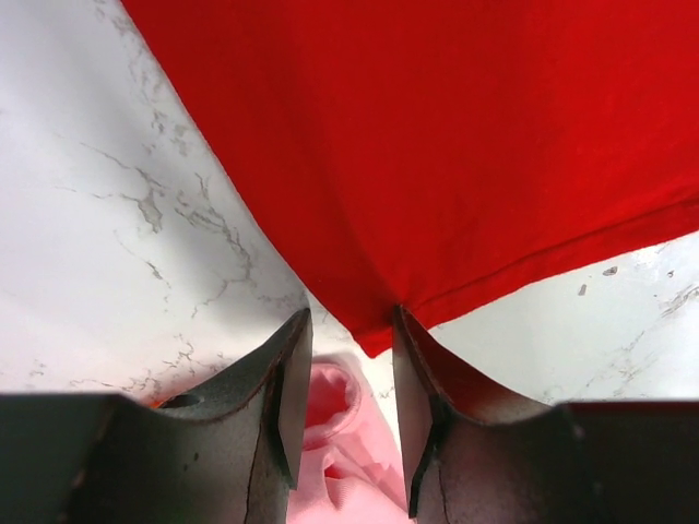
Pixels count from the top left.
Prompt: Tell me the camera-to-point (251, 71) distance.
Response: 93 mm.

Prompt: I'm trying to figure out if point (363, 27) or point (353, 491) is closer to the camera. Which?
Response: point (363, 27)

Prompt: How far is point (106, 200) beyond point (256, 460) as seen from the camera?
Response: It's 45 mm farther away.

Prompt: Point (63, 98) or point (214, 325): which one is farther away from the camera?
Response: Point (214, 325) is the more distant one.

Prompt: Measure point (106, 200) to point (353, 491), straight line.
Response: I'd say 134 mm.

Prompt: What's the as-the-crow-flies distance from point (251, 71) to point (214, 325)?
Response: Estimated: 87 mm.

